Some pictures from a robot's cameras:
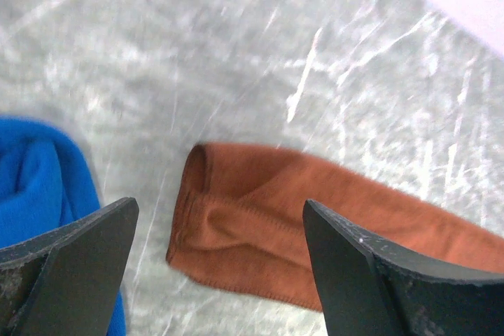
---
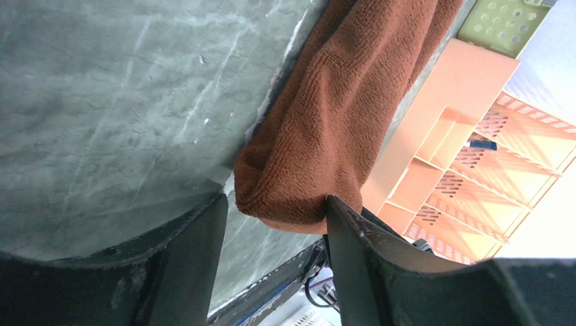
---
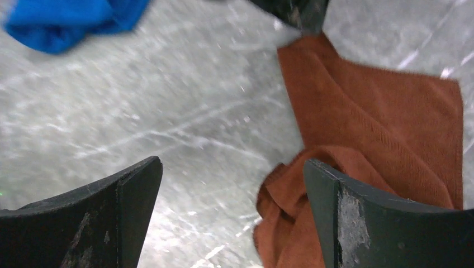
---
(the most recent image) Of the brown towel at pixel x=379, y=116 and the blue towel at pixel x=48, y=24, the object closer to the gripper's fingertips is the brown towel.
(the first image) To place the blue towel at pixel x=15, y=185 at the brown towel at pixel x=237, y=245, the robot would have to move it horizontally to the right in the image.
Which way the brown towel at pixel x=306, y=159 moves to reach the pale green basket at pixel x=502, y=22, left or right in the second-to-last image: right.
